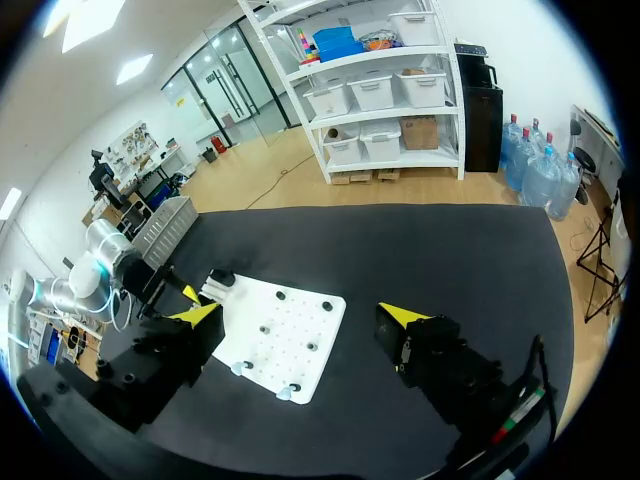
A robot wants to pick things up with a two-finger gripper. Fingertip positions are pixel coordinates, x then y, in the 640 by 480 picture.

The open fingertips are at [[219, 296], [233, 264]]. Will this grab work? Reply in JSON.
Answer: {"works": true}

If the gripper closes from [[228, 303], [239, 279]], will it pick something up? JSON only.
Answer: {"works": false, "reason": "slips"}

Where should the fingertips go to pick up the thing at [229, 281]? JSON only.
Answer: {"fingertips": [[219, 289], [231, 268]]}

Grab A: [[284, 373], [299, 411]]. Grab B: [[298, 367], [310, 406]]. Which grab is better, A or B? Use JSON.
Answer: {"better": "A", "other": "misses"}

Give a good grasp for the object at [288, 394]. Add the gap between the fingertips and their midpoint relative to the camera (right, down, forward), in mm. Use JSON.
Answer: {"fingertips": [[274, 390], [305, 397]], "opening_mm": 44, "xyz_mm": [-22, 200, 207]}

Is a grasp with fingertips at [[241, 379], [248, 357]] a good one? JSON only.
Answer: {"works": true}

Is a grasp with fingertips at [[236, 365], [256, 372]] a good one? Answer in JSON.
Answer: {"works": true}

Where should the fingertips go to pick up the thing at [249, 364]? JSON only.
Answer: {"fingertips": [[236, 386], [258, 350]]}

